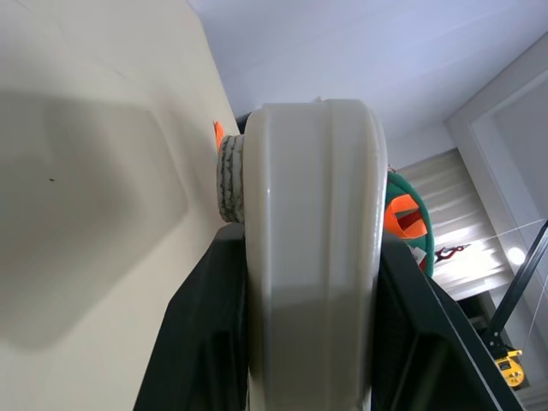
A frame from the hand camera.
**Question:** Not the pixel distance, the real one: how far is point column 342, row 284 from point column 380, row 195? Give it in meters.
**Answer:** 0.018m

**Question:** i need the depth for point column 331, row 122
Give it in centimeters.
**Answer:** 6.5cm

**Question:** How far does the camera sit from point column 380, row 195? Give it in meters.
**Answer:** 0.063m

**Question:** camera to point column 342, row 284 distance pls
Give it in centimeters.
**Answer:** 6.4cm

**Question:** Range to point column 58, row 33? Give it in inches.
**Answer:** 8.8in

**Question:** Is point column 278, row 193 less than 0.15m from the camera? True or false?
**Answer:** true

